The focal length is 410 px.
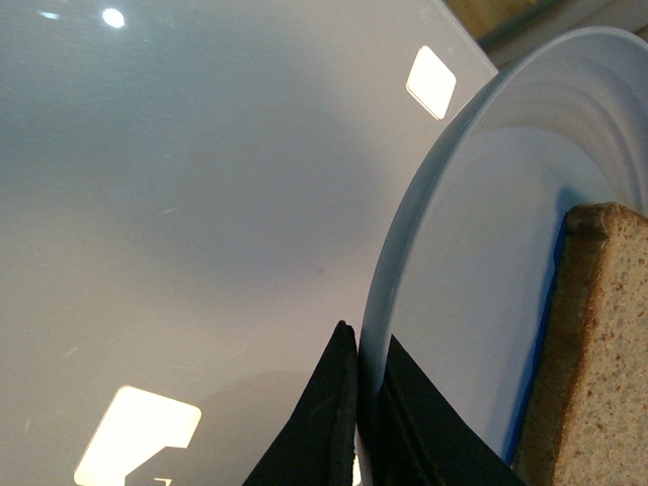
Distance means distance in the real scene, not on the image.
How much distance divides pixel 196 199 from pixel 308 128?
0.126 meters

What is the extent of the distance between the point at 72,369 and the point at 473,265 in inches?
9.78

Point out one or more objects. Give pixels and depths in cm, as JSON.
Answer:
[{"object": "plate", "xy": [456, 233], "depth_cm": 12.4}, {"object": "bread", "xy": [597, 354], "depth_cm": 14.0}]

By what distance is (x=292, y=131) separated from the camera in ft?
1.159

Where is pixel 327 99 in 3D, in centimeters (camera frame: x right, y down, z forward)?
(0.4, -14.0, 37.9)

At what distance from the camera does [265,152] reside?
336 millimetres

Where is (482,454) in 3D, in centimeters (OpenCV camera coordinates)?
(2.5, 3.2, 6.3)

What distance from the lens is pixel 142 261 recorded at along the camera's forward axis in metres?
0.275

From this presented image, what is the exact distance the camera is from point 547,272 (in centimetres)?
15.0

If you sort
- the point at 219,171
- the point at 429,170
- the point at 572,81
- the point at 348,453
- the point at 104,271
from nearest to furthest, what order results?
1. the point at 348,453
2. the point at 429,170
3. the point at 572,81
4. the point at 104,271
5. the point at 219,171

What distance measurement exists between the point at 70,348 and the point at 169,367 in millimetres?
62

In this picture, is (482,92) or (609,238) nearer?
(482,92)

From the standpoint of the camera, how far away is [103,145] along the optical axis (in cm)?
26.6

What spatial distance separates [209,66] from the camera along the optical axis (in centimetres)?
31.5

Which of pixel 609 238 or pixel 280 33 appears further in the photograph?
pixel 280 33

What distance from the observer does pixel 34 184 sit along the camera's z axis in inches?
9.62

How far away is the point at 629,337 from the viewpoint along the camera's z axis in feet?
0.483
